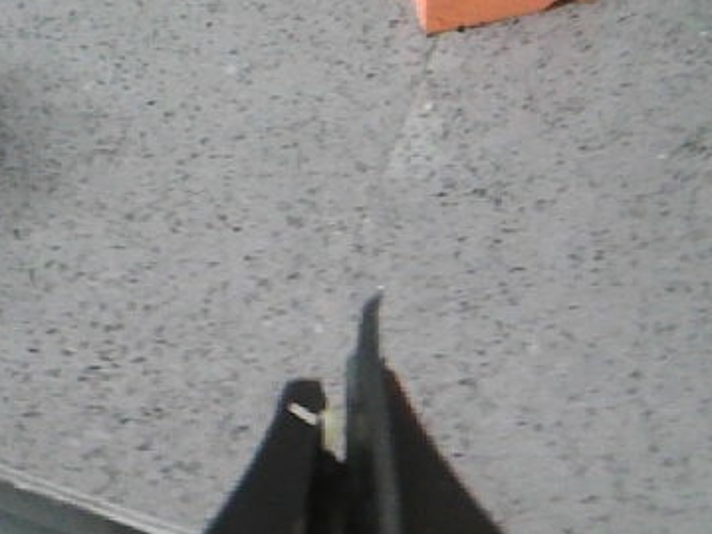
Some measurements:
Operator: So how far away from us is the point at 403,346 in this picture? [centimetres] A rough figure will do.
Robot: 26 centimetres
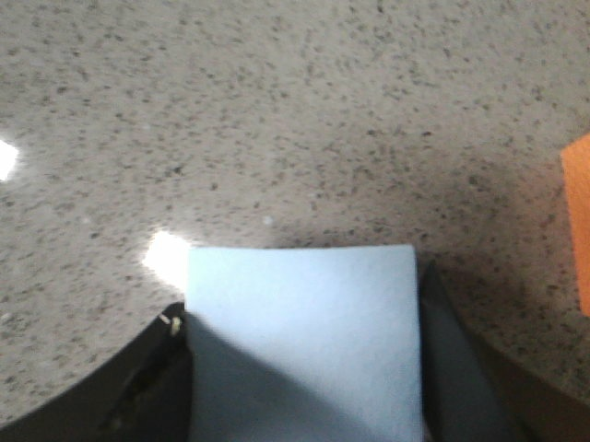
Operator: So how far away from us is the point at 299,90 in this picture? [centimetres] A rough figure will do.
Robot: 19 centimetres
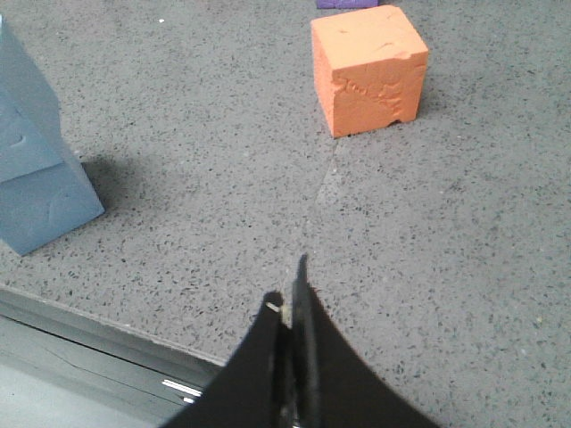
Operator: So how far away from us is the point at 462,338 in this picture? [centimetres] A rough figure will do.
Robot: 23 centimetres
